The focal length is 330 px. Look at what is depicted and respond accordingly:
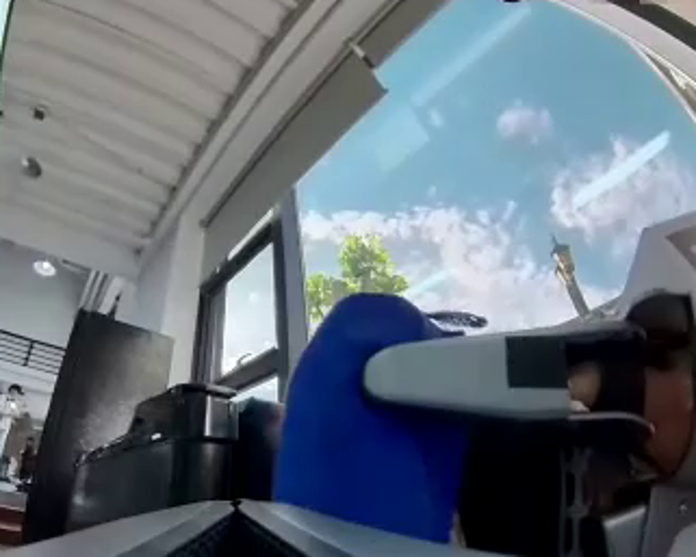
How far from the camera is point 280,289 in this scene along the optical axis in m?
1.537

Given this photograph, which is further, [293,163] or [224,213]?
[224,213]

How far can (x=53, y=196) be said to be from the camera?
2349 mm

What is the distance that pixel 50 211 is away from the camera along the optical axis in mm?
2453

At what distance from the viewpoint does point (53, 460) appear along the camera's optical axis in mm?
617

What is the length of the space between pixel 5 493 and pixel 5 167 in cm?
295.7

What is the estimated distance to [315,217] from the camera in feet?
6.190

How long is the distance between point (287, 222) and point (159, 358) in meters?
1.032

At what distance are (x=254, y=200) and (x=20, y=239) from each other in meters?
2.611

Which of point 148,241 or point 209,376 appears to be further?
point 148,241

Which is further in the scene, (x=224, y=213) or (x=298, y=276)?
(x=224, y=213)

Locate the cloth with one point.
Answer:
(354, 430)

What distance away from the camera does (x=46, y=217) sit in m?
2.494

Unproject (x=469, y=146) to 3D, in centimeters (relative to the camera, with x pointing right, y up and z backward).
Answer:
(54.6, 57.9, -149.0)

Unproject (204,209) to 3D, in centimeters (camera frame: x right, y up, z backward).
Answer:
(-118.2, 63.6, -264.4)

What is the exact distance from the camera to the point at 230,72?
2.146m

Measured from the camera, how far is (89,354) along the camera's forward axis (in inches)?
34.71

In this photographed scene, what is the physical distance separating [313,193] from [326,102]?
53.5cm
